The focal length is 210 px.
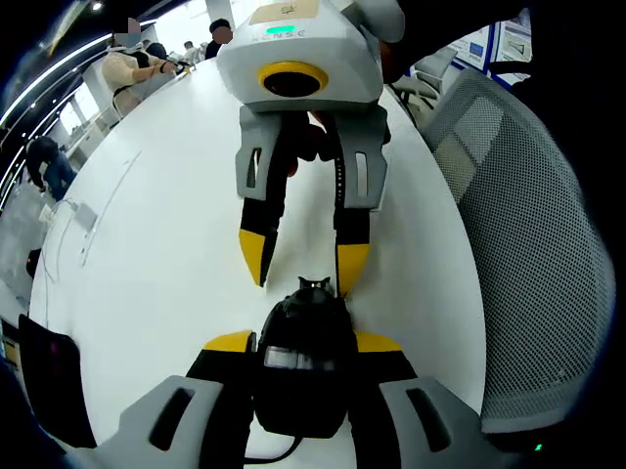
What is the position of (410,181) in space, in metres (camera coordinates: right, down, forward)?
(0.125, -0.069, 0.224)

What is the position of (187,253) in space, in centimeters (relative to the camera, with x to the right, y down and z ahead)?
(-13.2, 1.7, 19.9)

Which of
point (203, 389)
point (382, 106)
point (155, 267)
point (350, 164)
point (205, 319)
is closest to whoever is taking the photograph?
point (203, 389)

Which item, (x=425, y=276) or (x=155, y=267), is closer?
(x=425, y=276)

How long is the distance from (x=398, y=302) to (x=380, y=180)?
0.11 metres

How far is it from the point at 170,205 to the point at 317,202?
0.20 metres

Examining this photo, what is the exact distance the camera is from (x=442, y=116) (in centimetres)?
22.7

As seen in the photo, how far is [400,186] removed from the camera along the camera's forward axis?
22.1 centimetres

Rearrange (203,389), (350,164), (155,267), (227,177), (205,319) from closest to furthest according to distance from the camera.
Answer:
(203,389), (350,164), (205,319), (155,267), (227,177)

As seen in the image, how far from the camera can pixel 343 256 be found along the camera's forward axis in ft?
0.45

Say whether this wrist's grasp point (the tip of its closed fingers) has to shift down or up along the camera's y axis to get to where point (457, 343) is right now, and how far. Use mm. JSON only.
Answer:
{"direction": "down", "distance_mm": 39}

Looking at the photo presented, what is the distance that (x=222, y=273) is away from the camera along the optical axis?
186 millimetres

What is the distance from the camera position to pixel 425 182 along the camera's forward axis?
0.22 m

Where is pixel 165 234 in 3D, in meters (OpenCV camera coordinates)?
(-0.177, -0.005, 0.215)

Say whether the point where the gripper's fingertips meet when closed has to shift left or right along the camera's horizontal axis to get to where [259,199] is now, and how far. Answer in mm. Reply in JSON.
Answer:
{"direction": "left", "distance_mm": 35}

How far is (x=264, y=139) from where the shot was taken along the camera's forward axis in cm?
11.9

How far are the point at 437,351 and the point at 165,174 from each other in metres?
0.43

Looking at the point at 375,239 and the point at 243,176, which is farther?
the point at 375,239

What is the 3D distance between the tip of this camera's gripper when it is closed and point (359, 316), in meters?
0.06

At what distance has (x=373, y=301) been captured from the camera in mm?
164

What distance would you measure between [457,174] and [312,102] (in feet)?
0.83

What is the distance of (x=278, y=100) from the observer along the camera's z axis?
0.09 m

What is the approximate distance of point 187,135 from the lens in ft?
1.10

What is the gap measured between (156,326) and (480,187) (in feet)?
1.35

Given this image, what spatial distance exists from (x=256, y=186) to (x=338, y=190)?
5.3 cm

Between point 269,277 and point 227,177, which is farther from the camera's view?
point 227,177

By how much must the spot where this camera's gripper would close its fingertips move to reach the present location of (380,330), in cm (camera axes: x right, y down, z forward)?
(5.6, 1.8, 3.6)
